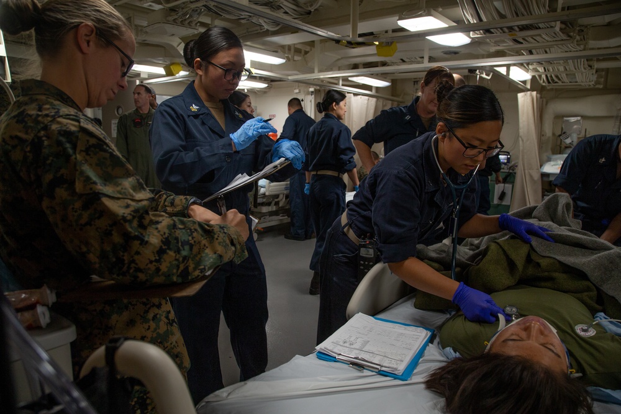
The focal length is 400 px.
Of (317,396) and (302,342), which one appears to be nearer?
(317,396)

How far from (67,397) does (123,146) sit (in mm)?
4274

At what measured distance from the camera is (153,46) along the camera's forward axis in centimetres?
581

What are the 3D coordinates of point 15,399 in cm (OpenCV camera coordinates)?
(-24, 16, 33)

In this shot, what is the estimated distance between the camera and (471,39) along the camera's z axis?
3.79 meters

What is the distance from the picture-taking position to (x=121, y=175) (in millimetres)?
821

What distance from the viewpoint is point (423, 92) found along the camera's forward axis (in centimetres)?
268

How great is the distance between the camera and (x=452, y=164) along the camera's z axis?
1.56 metres

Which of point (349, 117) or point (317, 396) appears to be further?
point (349, 117)

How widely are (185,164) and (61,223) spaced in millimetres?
898

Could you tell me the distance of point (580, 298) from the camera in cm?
162

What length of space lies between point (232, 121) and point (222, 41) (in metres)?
0.37

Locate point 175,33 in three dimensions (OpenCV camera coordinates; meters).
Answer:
(-1.36, -1.74, 4.02)

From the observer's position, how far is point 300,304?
3506mm

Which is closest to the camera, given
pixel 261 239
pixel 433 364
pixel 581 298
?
pixel 433 364

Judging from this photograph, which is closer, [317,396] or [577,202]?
[317,396]

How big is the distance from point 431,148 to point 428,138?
0.28 ft

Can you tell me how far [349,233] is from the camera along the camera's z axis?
1780 millimetres

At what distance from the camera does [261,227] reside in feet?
19.9

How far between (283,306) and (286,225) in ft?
10.8

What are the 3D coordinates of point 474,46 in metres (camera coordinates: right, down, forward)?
(2.17, -2.12, 5.28)

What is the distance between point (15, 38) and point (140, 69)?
5253 mm

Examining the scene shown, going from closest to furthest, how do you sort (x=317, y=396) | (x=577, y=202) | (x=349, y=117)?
(x=317, y=396)
(x=577, y=202)
(x=349, y=117)
